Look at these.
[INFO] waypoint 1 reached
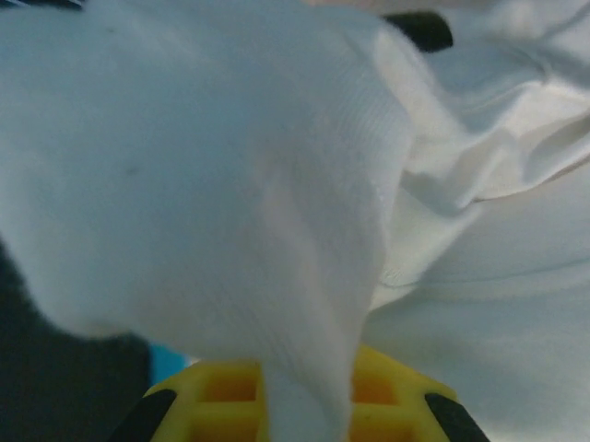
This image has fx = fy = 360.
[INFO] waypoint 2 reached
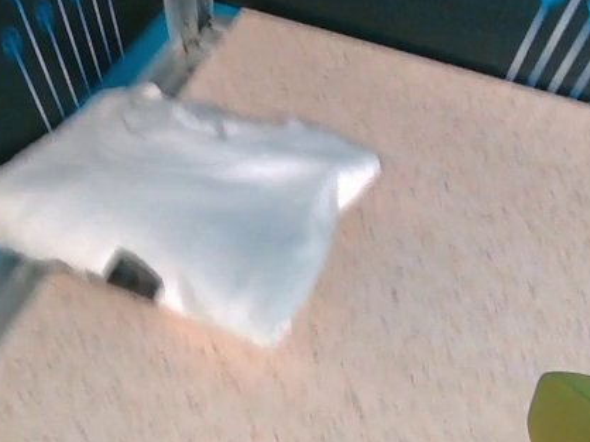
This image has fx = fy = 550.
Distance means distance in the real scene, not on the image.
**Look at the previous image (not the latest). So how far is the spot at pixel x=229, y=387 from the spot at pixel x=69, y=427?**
0.295 m

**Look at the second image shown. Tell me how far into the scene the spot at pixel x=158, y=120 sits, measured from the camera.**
0.407 m

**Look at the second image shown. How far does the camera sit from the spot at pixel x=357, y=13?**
0.510 m

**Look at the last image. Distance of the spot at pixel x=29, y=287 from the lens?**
0.362 m

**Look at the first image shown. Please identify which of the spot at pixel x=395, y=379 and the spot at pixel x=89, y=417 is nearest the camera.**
the spot at pixel x=395, y=379

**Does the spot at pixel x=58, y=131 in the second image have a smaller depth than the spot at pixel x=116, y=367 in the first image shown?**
no

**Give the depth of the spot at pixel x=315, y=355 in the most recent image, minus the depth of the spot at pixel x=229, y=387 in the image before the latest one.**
0.275 m

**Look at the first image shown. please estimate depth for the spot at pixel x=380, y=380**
0.070 m

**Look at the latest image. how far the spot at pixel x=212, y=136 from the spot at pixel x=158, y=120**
0.047 m

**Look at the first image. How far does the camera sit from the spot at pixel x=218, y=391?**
0.071 m

